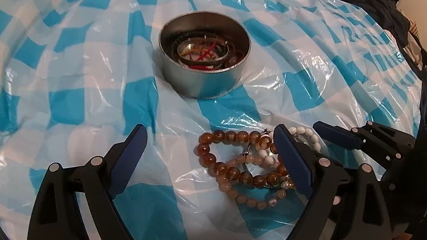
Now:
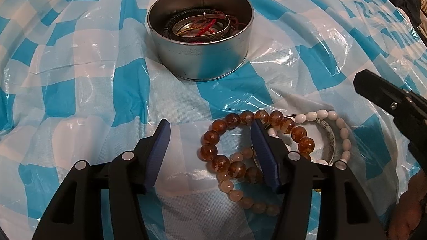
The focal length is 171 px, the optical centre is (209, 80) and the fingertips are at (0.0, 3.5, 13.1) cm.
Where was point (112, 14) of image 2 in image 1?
[120, 29]
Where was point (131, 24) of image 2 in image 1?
[140, 42]
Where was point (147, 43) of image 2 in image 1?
[155, 62]
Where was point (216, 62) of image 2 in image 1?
[216, 85]
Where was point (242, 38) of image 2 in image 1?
[239, 67]
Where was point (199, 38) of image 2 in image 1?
[202, 63]
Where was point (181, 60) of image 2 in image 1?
[186, 82]
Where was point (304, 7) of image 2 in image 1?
[293, 34]
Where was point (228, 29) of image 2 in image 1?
[227, 57]
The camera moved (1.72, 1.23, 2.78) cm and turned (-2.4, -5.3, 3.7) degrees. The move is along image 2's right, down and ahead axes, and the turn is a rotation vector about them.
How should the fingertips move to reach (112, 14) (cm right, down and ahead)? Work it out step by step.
In image 1: (120, 29)
Lens distortion: too large to triangulate
Depth by eye ≈ 16.8 cm
Right of the camera ≈ -11.6 cm
Down from the camera ≈ -7.8 cm
Offset = (right, down, depth) - fingertips = (-11.6, -7.8, 16.8) - (0.0, 3.5, 13.1) = (-11.6, -11.3, 3.7) cm
Between the fingers? no
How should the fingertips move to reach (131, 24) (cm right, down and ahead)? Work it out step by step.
In image 1: (140, 42)
Lens distortion: too large to triangulate
Depth by eye ≈ 15.5 cm
Right of the camera ≈ -8.0 cm
Down from the camera ≈ -5.7 cm
Offset = (right, down, depth) - fingertips = (-8.0, -5.7, 15.5) - (0.0, 3.5, 13.1) = (-8.0, -9.2, 2.4) cm
Between the fingers? no
